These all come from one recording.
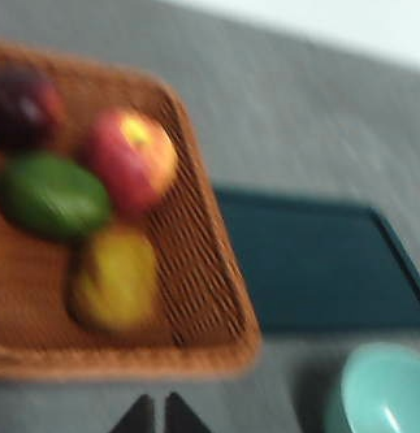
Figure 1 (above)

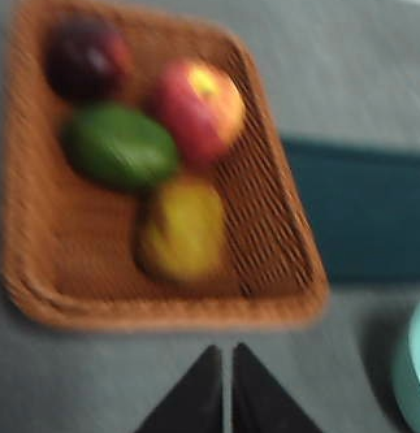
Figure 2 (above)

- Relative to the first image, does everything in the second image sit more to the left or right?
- right
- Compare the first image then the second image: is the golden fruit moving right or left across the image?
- right
